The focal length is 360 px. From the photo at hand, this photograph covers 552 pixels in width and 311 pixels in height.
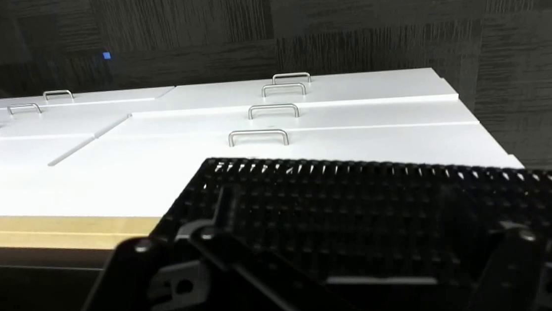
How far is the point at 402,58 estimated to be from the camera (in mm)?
1159

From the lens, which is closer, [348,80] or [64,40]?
[348,80]

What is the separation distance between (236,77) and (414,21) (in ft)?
1.953

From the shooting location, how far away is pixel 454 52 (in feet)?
3.690

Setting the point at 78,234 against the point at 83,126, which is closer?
the point at 78,234

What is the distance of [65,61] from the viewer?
1385 millimetres

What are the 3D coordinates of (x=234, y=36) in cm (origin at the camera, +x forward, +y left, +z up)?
(122.3, 13.9, 39.7)

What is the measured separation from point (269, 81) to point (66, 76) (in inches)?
33.24

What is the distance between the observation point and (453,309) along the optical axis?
0.087 m

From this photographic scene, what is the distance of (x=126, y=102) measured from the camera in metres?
1.089

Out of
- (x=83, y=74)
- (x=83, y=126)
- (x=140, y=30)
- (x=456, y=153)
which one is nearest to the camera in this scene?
(x=456, y=153)

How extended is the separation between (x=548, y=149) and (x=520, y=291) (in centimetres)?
138.2

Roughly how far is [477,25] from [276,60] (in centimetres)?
60.9

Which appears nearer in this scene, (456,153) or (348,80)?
(456,153)

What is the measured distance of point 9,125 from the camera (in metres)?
1.001

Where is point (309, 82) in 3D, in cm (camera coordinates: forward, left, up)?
(103.7, -9.5, 20.5)

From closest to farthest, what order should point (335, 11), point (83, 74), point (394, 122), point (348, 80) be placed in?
point (394, 122) < point (348, 80) < point (335, 11) < point (83, 74)

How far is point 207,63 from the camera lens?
4.213 ft

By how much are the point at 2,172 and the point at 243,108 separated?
509 mm

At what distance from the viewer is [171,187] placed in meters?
0.558

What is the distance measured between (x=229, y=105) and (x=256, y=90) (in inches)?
5.48

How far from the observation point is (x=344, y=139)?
652 mm

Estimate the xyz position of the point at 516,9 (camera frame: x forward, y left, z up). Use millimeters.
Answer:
(1051, -680, 411)
